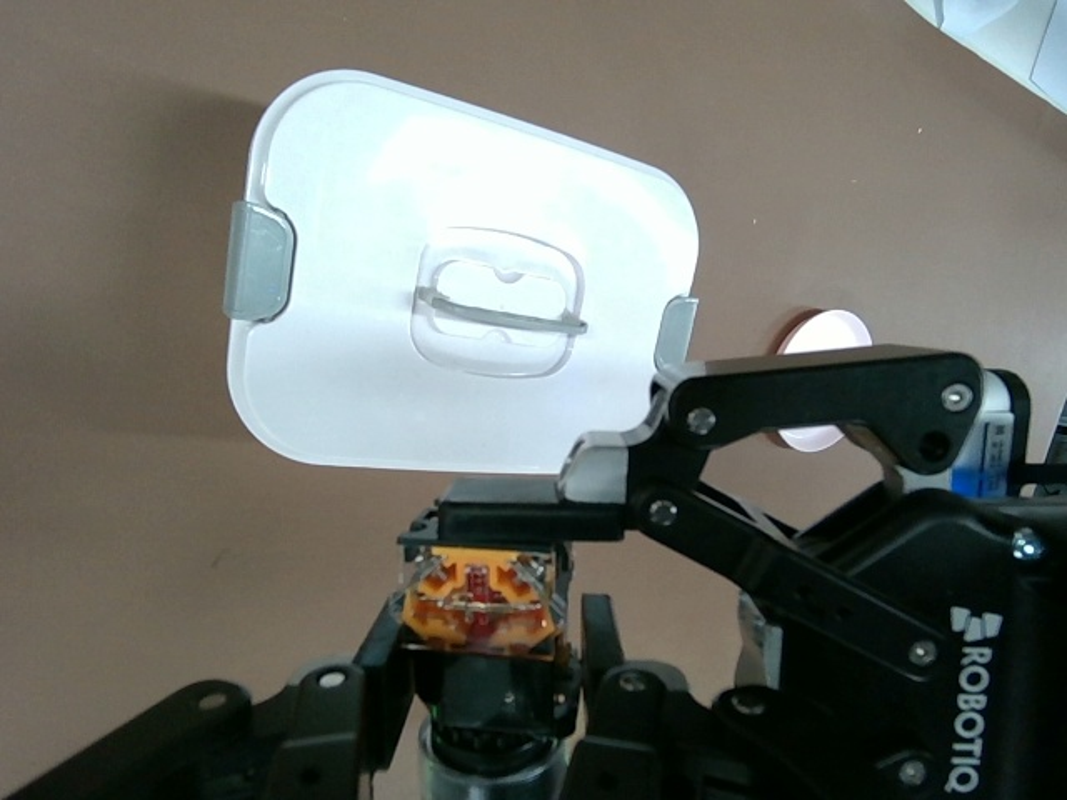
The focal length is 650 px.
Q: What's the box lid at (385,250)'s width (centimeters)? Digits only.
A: 31.7
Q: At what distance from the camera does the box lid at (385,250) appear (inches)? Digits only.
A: 15.5
